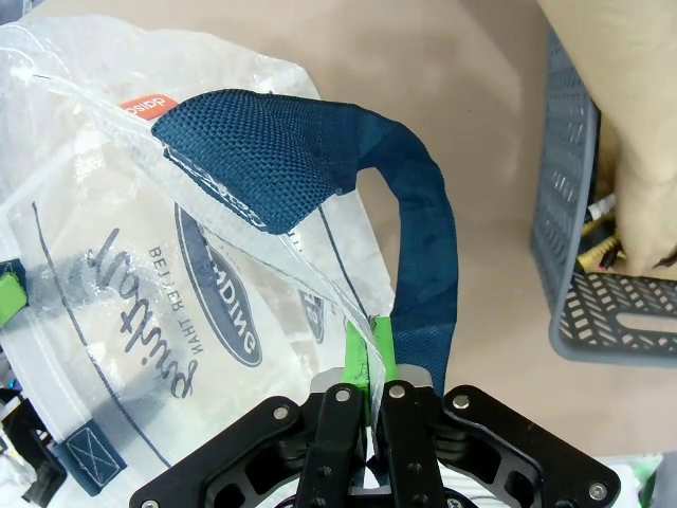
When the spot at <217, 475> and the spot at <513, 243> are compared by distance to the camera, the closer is the spot at <217, 475>.
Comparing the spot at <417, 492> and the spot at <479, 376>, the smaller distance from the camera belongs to the spot at <417, 492>.
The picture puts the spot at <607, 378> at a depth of 293 millimetres.
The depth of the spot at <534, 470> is 72 millimetres.
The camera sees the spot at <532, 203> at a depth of 282 millimetres.
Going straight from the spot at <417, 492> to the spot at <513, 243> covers 272 millimetres.
